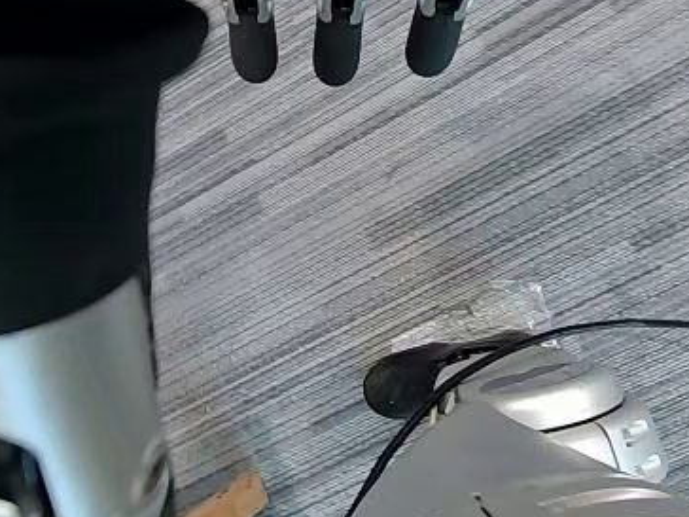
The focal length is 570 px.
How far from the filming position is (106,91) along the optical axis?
0.057 m

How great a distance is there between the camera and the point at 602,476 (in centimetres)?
23.1

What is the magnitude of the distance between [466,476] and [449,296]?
384 millimetres

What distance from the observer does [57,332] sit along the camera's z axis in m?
0.066

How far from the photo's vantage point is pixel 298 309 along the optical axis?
67.2 cm

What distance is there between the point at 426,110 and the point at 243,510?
473 millimetres

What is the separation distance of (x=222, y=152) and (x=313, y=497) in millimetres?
415

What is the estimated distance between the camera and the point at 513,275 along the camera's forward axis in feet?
2.081

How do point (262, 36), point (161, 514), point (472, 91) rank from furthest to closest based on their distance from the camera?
point (472, 91) → point (262, 36) → point (161, 514)

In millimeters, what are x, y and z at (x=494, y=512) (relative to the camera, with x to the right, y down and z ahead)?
(53, 91, 218)

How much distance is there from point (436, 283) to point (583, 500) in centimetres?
44.4

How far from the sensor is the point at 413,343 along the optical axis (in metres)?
0.650

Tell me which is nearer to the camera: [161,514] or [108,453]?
[108,453]

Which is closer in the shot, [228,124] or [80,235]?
[80,235]

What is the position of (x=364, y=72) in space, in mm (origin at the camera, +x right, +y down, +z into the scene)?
(23, -220, 664)

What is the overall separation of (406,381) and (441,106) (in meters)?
0.308

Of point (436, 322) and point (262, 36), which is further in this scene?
point (436, 322)

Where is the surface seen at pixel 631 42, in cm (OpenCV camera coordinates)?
(30.8, -23.3, 62.0)

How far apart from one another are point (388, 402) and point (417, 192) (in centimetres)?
23.3

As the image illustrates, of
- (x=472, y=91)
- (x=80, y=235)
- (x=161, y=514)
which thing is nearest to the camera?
(x=80, y=235)

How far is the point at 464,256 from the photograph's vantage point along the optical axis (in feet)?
2.109

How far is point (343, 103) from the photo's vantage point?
66.8 cm

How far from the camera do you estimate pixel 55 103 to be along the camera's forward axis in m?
0.055
